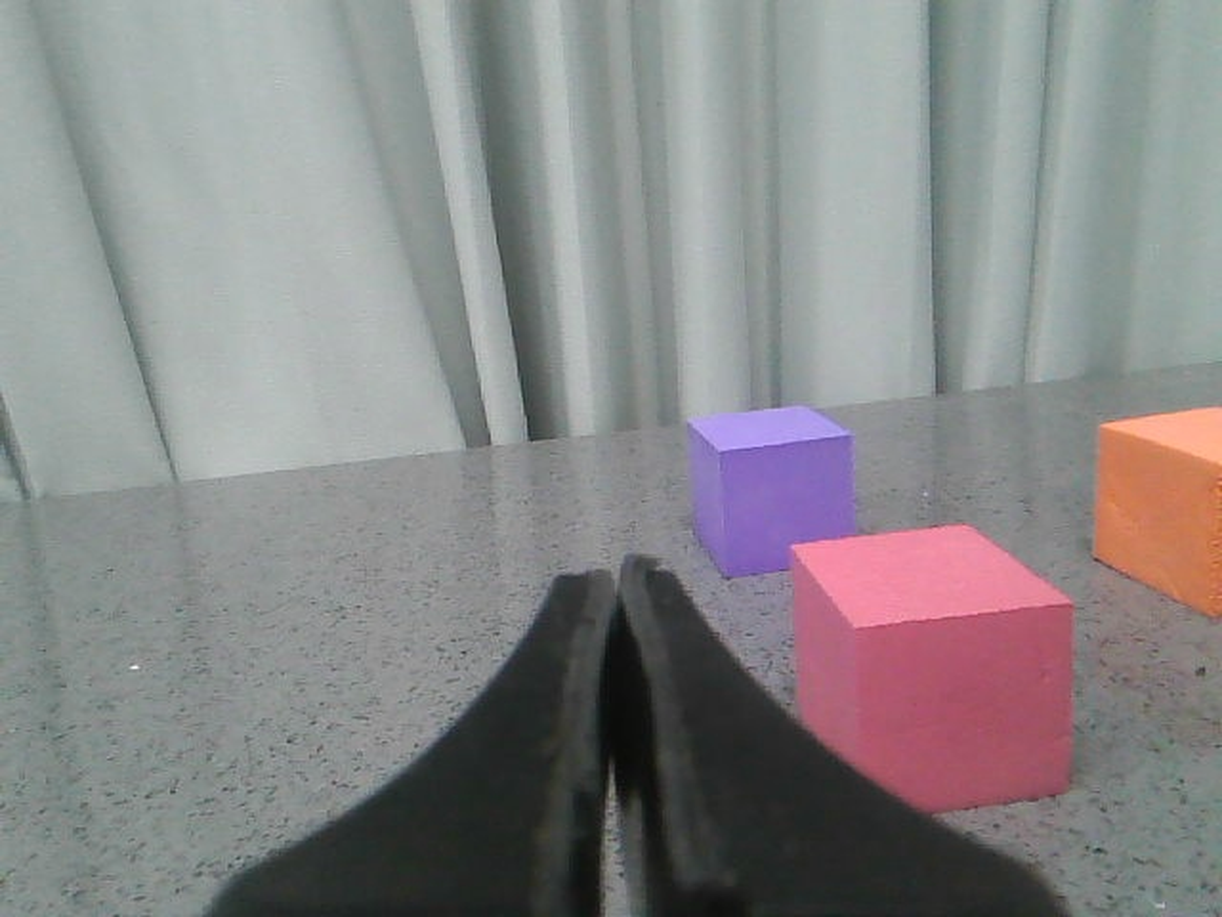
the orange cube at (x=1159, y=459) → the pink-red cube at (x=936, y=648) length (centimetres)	17.5
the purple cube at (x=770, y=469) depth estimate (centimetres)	41.0
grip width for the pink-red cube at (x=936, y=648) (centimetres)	8.0
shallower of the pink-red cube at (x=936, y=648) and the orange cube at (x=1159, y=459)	pink-red cube
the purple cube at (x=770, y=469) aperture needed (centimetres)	7.5
